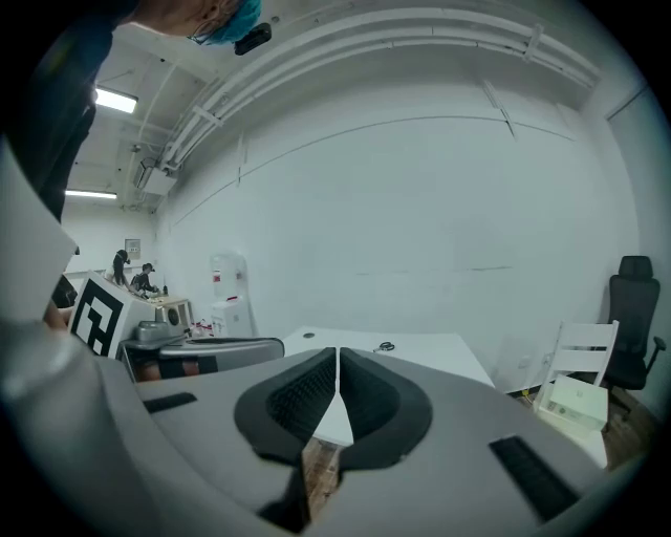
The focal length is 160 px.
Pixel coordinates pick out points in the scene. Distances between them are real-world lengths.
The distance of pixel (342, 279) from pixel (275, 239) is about 67 centimeters.
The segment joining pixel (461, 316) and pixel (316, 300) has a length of 100 centimeters.
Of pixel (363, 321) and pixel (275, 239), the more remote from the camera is pixel (275, 239).
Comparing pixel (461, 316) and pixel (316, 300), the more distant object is pixel (316, 300).
